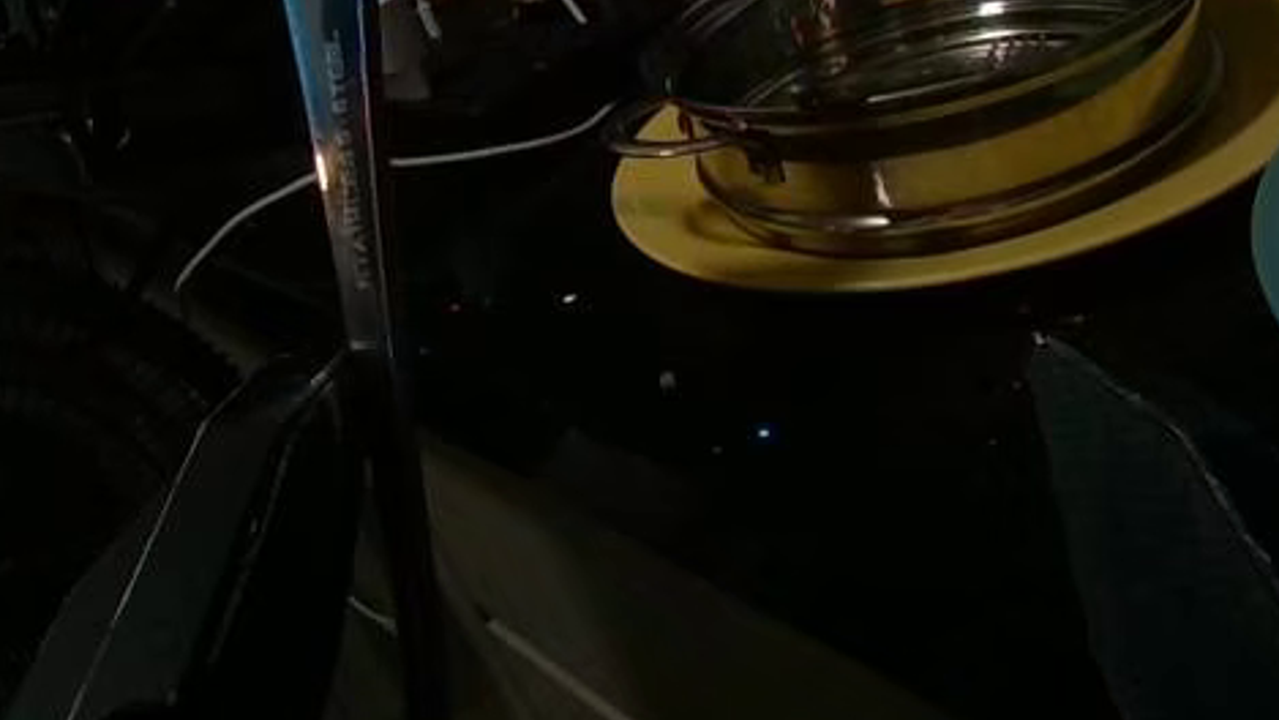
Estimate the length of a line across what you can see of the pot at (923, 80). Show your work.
Physical size: about 14.1 cm
Edge pixels: (662, 157), (1196, 1)
Apparent size = sqrt((1196 - 662)^2 + (157 - 1)^2) = 556 px
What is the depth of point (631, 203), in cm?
36.4
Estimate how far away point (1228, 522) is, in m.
0.075
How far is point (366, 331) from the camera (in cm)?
10.3
